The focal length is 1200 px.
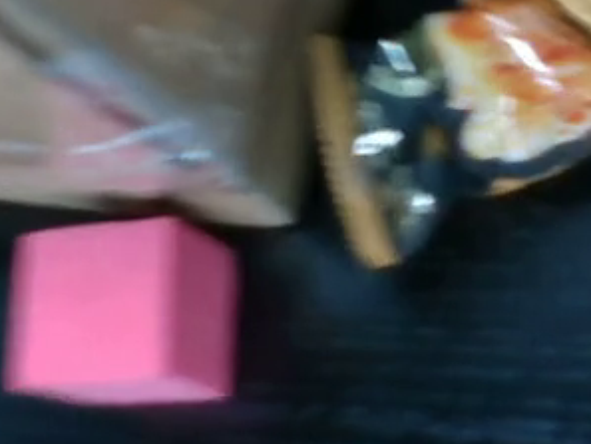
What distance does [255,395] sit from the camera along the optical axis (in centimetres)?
29.1

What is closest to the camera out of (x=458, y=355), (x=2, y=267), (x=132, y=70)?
(x=132, y=70)

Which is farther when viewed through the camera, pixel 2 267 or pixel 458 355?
pixel 2 267

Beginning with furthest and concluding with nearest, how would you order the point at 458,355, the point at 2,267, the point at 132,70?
the point at 2,267
the point at 458,355
the point at 132,70

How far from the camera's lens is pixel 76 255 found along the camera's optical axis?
0.927 ft

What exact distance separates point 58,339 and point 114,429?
37 millimetres

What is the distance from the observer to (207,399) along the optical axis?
29.4cm

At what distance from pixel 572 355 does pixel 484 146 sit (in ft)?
0.164

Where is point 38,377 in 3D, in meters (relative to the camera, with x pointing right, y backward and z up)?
(-0.058, -0.275, -0.035)

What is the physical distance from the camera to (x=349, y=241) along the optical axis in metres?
0.294

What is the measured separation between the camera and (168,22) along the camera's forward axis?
0.233m

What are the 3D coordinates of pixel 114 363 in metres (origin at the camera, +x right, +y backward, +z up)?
(-0.040, -0.269, -0.032)

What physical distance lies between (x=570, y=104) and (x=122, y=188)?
10.4cm

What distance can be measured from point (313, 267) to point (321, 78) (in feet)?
0.151

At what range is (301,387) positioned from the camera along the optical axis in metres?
0.287

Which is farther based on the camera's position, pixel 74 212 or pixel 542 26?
pixel 74 212

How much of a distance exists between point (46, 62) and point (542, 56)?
0.356ft

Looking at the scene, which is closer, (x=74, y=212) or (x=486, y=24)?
(x=486, y=24)

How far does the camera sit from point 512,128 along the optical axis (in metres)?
0.265

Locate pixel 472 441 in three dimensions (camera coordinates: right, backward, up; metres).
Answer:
(0.039, -0.266, -0.049)

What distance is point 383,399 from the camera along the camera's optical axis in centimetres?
27.8

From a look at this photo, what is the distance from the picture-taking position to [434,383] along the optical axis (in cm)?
27.4

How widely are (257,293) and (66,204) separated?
0.189ft
